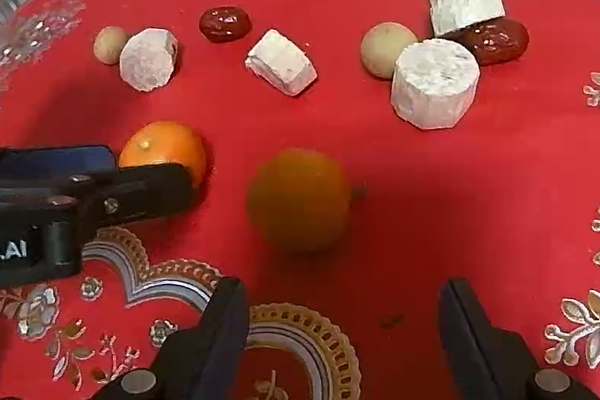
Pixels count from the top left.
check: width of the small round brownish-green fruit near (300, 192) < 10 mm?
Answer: No.
